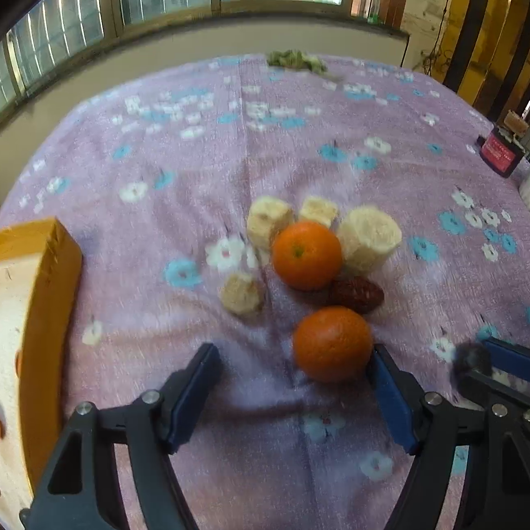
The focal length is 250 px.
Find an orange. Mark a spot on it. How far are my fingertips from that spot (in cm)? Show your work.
Where the fingertips would meet: at (291, 346), depth ≈ 13.1 cm
Orange: at (332, 341), depth ≈ 9.6 cm
Ahead = object depth - fingertip depth = 9.6 - 13.1 = -3.5 cm
Right of the fingertips ≈ 1.7 cm
Down from the fingertips ≈ -1.1 cm
Straight-line distance = sqrt(ahead^2 + right^2 + down^2) = sqrt((-3.5)^2 + 1.7^2 + (-1.1)^2) = 4.0 cm
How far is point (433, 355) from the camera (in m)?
0.123
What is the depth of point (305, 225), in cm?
12.1
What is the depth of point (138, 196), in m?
0.167
